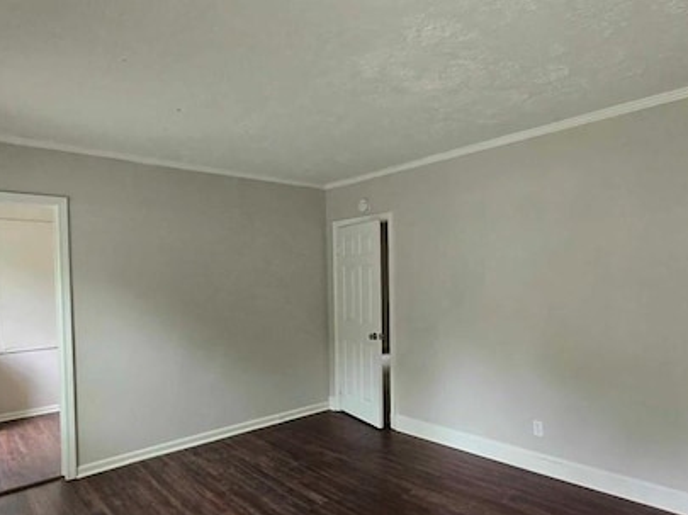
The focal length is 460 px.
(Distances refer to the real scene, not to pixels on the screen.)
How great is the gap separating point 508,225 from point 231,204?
2.68m

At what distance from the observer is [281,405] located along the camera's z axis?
4.93 meters

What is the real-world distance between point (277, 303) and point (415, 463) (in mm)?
2198

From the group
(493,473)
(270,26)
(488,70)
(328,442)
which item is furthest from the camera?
(328,442)

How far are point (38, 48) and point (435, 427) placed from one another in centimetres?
395

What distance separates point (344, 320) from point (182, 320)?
1743mm

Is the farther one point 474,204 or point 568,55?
point 474,204

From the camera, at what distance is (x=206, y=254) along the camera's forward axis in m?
4.50

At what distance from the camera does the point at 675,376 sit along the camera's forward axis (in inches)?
110

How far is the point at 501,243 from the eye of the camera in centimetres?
374

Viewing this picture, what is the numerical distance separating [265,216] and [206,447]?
93.5 inches

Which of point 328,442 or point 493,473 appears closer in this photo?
point 493,473

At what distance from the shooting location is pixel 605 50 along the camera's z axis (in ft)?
7.49

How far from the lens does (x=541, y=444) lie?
342 cm

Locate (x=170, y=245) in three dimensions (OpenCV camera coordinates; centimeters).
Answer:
(-158, -9, 428)

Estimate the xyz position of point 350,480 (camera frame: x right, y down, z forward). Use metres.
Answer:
(0.06, 1.74, 3.44)

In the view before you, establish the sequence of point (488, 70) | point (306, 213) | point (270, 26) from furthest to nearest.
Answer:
point (306, 213) > point (488, 70) > point (270, 26)

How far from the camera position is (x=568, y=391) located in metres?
3.28

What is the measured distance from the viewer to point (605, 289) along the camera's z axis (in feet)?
10.3

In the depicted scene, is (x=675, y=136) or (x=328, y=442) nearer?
(x=675, y=136)

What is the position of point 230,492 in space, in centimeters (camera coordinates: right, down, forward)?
(-84, 175, 333)

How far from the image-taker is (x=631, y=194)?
303 cm

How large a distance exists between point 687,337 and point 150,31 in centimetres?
340
